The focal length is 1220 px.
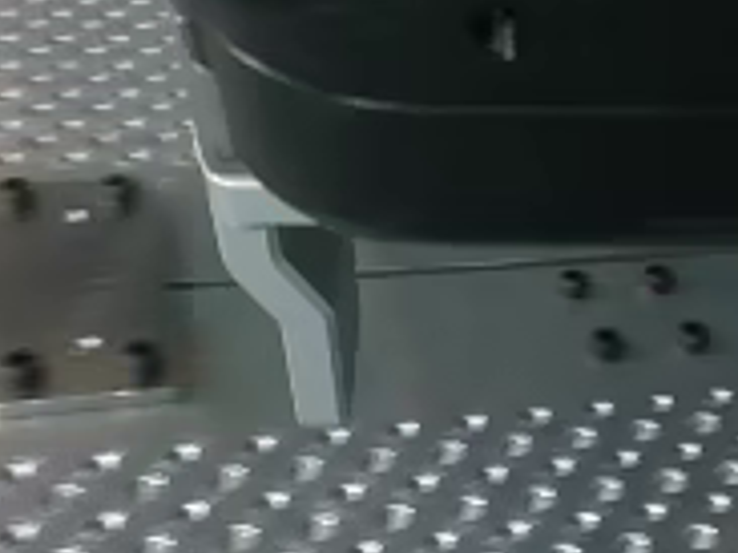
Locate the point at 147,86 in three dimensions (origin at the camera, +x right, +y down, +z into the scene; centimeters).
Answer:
(-8.1, -7.0, 46.5)

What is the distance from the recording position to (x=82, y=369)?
338 millimetres

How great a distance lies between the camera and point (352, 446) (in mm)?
333

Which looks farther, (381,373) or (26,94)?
(26,94)

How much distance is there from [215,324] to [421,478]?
81 mm

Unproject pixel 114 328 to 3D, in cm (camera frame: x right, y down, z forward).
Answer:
(-7.1, 1.5, 35.2)

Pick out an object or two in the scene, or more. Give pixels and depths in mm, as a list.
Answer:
- bolted metal plate [78, 288]: 364 mm

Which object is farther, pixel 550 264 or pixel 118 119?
pixel 118 119

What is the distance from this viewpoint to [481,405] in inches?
13.76

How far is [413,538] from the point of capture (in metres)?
0.309

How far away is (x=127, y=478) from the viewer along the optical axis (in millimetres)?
316

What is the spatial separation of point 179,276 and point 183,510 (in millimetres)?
92

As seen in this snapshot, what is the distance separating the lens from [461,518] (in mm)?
317

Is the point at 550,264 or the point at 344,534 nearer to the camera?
the point at 344,534

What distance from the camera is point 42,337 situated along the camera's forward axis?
0.347 m

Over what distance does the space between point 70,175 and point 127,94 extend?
55 millimetres

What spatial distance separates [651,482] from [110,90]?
9.73 inches

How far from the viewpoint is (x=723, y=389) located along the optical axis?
1.202 feet
